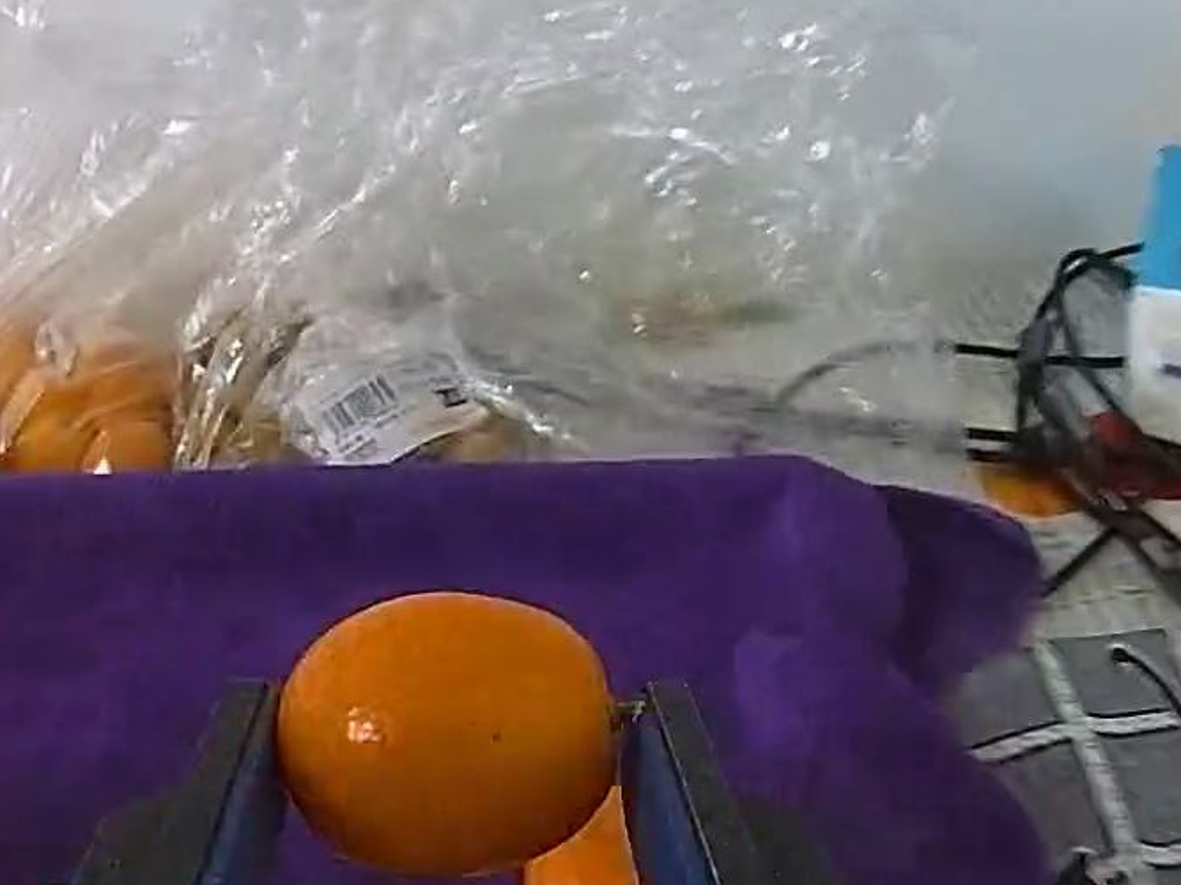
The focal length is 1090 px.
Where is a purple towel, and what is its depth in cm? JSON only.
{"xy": [6, 654], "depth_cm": 31.2}
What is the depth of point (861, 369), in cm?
35.0
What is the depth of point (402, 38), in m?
0.369
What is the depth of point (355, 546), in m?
0.309
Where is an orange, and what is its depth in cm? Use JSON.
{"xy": [438, 726], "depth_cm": 10.4}
